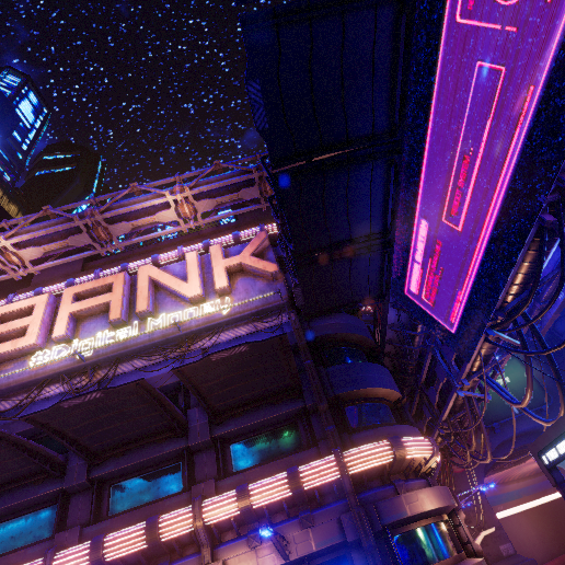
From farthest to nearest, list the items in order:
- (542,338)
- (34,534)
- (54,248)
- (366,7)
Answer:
1. (54,248)
2. (34,534)
3. (542,338)
4. (366,7)

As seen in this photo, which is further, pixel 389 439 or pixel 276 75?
pixel 389 439

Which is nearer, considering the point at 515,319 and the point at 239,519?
the point at 515,319

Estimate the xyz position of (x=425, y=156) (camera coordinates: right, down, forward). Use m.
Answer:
(4.23, -3.73, 9.98)

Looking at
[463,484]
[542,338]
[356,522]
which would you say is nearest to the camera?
[542,338]

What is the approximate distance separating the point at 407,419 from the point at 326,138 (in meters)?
13.1

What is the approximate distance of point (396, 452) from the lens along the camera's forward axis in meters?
12.8

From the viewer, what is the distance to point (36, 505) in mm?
14870

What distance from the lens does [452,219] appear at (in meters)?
10.3

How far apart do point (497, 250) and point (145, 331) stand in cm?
1543

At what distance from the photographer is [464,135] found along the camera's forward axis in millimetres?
8508

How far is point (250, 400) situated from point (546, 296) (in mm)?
11673

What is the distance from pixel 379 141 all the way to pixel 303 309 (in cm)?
847

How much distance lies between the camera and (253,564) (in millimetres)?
11906

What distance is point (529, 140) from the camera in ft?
23.7

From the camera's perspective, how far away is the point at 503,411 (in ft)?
107

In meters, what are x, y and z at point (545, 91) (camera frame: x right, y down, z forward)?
(5.19, -3.76, 6.49)

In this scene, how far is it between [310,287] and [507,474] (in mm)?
56927

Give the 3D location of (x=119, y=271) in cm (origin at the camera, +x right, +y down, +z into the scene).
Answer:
(-956, -73, 2124)

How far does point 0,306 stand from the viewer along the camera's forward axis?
21051mm

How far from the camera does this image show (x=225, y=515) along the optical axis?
1233 cm

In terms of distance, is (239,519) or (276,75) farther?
(239,519)

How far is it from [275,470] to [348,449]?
9.47 feet
